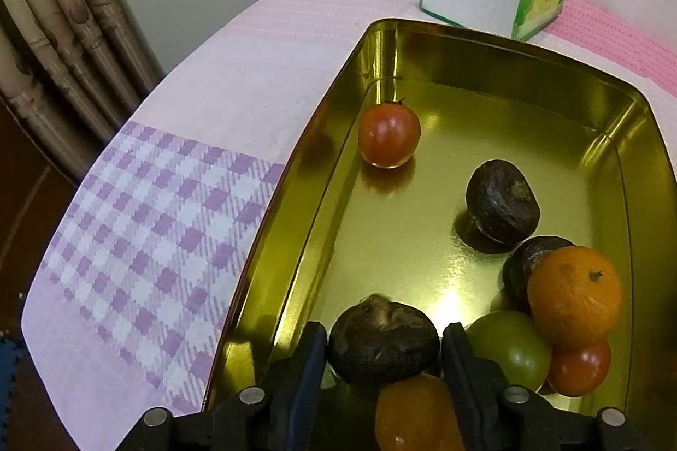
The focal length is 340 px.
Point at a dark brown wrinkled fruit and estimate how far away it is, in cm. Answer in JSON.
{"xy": [384, 344], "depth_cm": 10.5}
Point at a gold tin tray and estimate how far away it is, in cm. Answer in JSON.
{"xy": [299, 224], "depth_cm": 14.2}
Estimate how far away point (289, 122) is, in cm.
19.2
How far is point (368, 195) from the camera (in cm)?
16.8
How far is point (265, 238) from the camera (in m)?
0.112
